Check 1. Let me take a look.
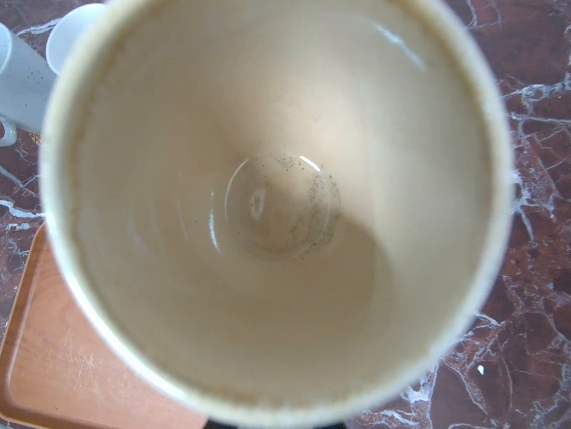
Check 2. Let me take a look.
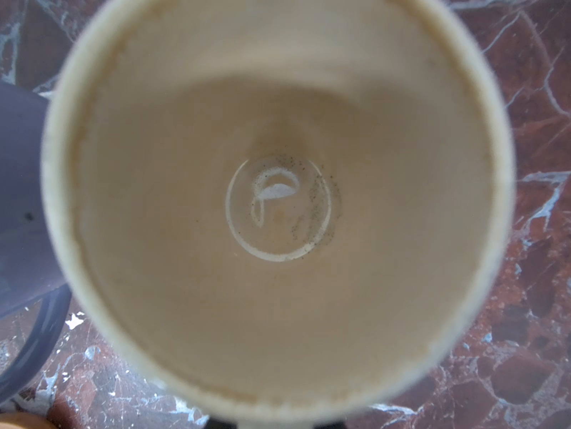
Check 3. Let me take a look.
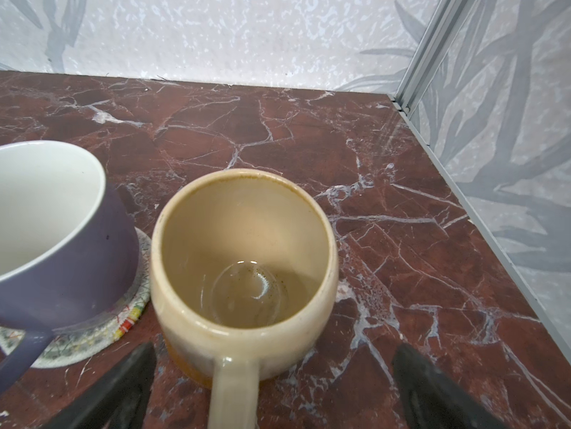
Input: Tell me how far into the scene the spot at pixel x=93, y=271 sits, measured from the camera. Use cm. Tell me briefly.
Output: Depth: 12.3 centimeters.
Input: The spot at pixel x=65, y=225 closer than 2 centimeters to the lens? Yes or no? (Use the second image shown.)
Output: no
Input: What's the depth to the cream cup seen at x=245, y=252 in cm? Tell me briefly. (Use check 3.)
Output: Approximately 18.5 centimeters.
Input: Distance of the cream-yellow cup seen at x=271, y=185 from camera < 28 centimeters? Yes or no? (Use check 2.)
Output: yes
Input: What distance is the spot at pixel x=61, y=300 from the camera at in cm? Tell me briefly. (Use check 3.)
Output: Close to 11.5 centimeters.
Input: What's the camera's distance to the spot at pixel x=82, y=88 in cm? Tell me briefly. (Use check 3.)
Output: That's 32.8 centimeters.
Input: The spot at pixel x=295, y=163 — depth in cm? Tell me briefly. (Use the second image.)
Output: Close to 12.6 centimeters.
